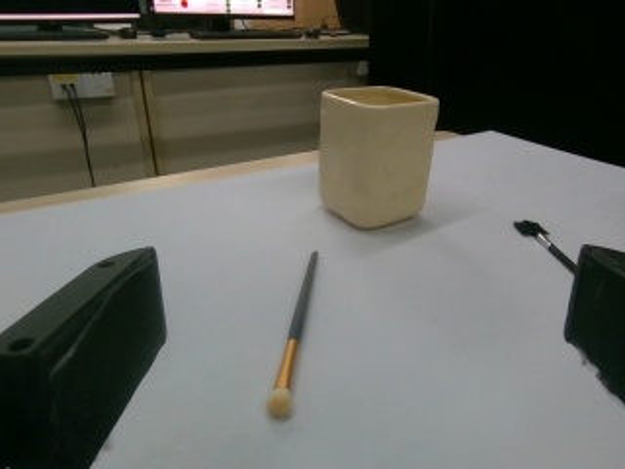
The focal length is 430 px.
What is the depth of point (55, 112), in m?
1.259
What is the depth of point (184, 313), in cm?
27.4
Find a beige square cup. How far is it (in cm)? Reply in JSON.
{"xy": [379, 120], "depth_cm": 32.8}
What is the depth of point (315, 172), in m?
0.509
